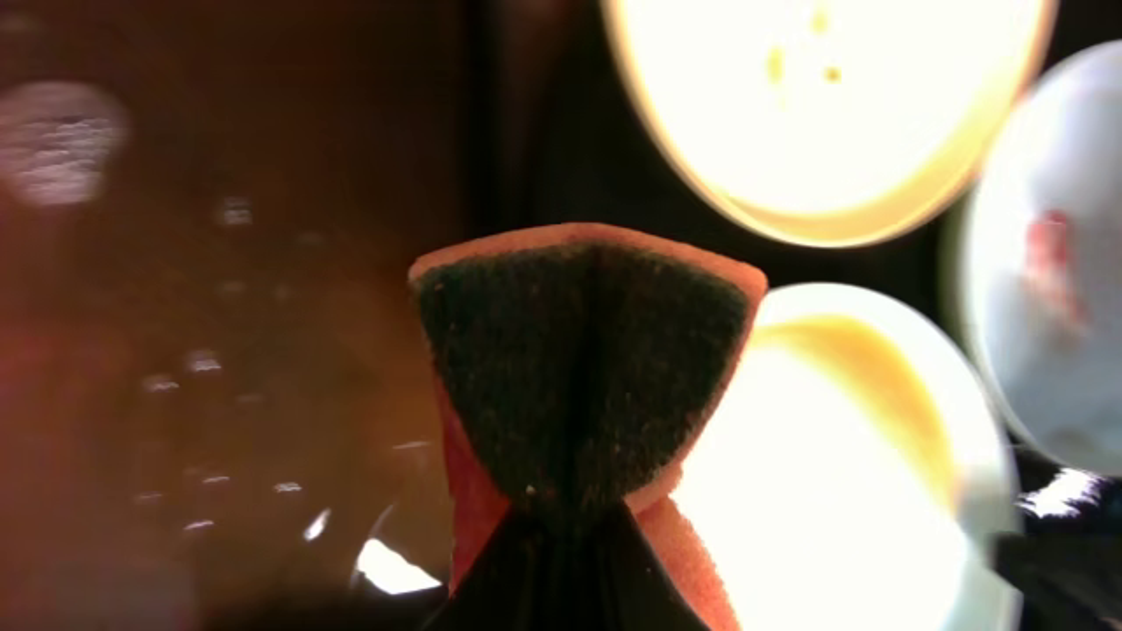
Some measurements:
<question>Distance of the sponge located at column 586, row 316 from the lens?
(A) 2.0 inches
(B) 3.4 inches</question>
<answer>B</answer>
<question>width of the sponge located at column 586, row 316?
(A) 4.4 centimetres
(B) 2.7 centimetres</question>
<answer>A</answer>
